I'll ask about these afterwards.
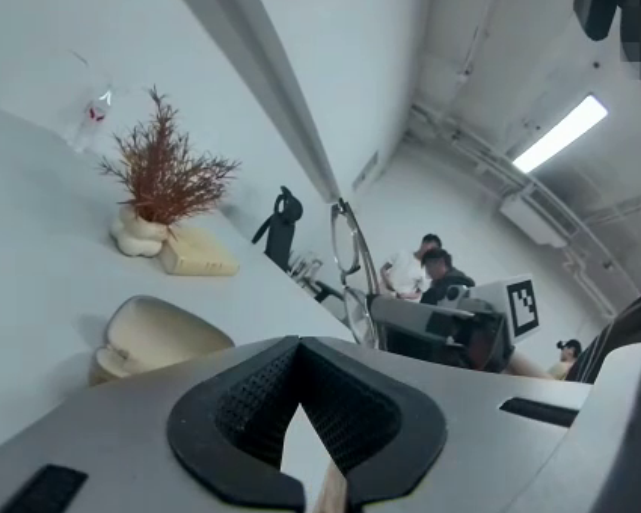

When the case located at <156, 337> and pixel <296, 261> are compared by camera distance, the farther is pixel <296, 261>.
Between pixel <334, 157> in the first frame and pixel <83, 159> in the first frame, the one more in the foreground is pixel <83, 159> in the first frame.
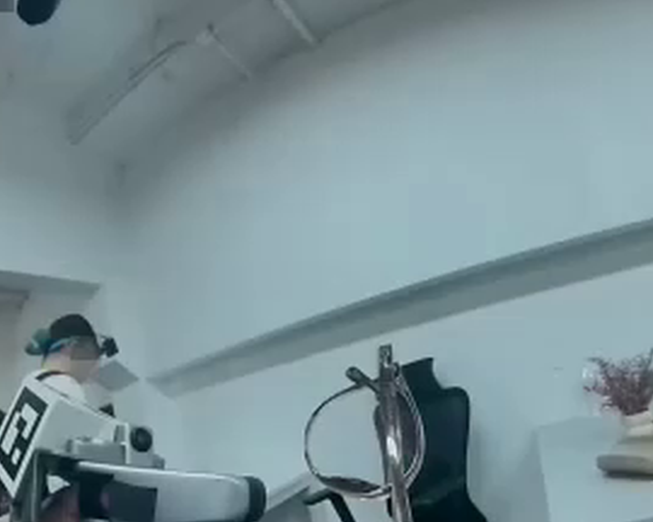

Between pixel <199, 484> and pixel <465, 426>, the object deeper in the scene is pixel <465, 426>.
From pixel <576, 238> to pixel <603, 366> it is sixty centimetres.
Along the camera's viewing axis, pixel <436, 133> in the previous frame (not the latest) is two hundred seventy centimetres out.
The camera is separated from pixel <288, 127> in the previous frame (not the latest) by one hundred twenty-six centimetres.
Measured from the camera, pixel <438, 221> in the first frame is three hundred twenty centimetres away.
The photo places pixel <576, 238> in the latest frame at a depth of one hundred twenty-seven centimetres.
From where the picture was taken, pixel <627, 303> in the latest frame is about one hundred twenty-one centimetres away.
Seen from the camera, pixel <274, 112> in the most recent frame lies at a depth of two hundred eighteen centimetres.
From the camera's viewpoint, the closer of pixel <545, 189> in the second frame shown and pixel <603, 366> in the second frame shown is pixel <603, 366> in the second frame shown.
